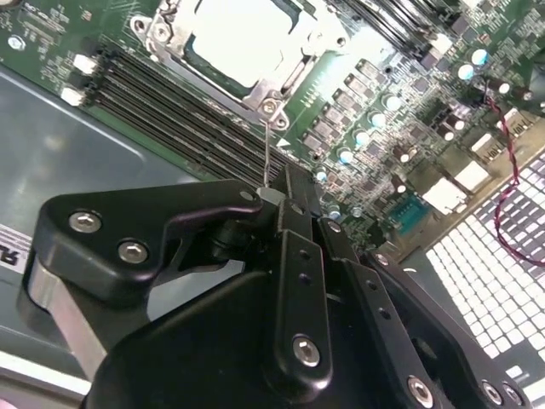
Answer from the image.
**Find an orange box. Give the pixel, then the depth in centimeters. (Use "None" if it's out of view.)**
None

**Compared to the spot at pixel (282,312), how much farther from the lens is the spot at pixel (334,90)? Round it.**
13 centimetres

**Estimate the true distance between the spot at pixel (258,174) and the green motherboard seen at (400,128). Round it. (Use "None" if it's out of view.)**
10 centimetres

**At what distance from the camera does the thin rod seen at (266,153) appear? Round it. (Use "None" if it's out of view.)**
22 centimetres

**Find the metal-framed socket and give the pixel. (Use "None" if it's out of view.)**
(271,104)

